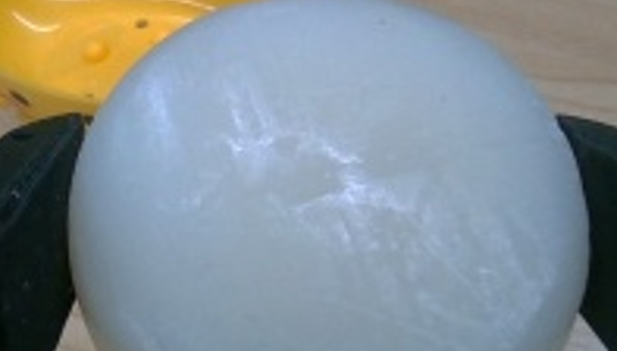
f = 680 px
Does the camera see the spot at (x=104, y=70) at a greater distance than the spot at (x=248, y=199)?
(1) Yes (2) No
(1)
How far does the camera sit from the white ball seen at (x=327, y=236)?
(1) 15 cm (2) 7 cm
(2)
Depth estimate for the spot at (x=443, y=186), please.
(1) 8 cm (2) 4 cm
(1)
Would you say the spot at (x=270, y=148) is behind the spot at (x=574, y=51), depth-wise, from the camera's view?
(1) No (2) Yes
(1)
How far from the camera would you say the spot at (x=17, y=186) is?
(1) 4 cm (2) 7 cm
(2)
